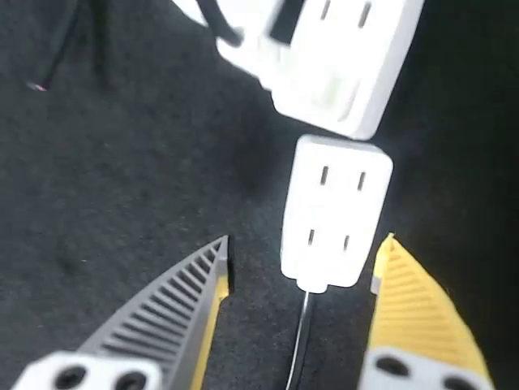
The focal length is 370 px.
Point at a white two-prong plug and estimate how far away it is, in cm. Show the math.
Location: (339, 180)
Opposite edges: (286, 208), (377, 225)
Size in pixels = √((377 − 286)² + (225 − 208)²) = 93 px
Physical size ≈ 2.9 cm
Distance from the camera = focal length × physical size ÷ size in pixels = 370 × 2.9 ÷ 93 = 11.5 cm
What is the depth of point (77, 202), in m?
0.14
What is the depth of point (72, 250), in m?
0.14
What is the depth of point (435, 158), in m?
0.12
